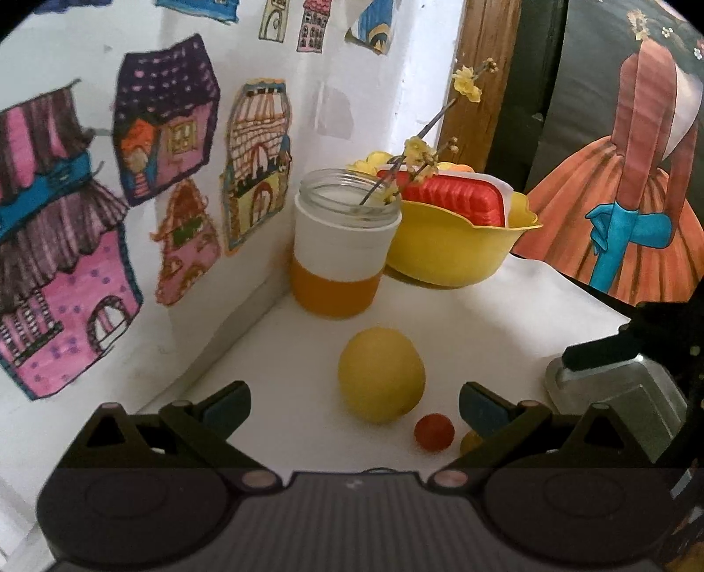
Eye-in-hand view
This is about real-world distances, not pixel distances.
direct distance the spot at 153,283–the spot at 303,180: 14.4 cm
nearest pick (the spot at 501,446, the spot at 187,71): the spot at 501,446
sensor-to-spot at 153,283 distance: 12.6 cm
